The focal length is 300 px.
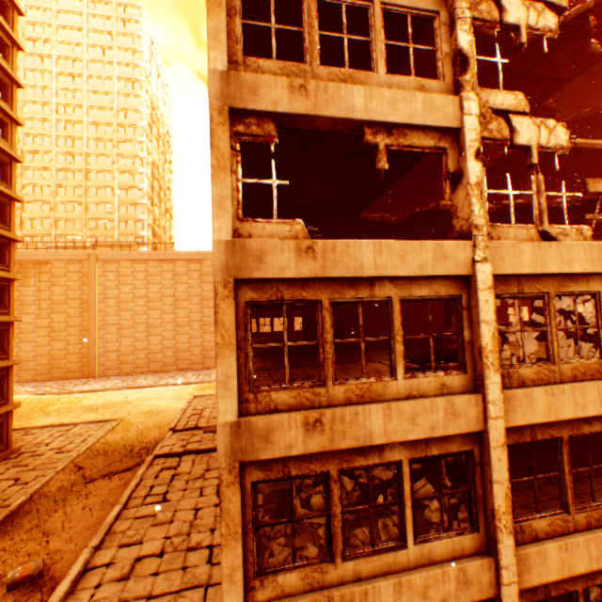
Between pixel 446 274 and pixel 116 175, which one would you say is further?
pixel 116 175

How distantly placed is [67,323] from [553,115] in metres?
57.0

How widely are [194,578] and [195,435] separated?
511 inches

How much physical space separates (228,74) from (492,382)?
7449 mm

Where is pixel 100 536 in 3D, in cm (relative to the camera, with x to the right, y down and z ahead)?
(-757, 889, 1135)

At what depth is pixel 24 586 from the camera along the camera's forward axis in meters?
9.72

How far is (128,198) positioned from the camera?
55750 millimetres

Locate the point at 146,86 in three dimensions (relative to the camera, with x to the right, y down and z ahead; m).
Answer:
(-30.25, -42.02, 58.84)

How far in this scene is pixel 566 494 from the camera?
619 cm

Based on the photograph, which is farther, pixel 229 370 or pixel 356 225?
pixel 356 225

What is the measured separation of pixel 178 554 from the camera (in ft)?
34.3

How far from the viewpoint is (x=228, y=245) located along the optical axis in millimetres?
5086

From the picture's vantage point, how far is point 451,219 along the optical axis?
6469 mm

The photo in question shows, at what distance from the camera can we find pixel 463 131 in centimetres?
607

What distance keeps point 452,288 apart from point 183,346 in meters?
46.9

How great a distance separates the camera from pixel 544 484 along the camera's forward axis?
314 inches

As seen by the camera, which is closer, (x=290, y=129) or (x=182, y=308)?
(x=290, y=129)

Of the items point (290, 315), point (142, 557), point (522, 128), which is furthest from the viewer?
point (290, 315)

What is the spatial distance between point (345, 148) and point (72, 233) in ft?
206

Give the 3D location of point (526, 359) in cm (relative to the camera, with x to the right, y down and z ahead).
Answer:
(498, 130, 666)

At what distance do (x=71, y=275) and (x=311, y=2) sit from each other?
2048 inches

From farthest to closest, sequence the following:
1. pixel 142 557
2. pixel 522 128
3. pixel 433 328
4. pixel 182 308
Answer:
pixel 182 308
pixel 433 328
pixel 142 557
pixel 522 128

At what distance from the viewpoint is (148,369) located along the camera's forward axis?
4594 centimetres
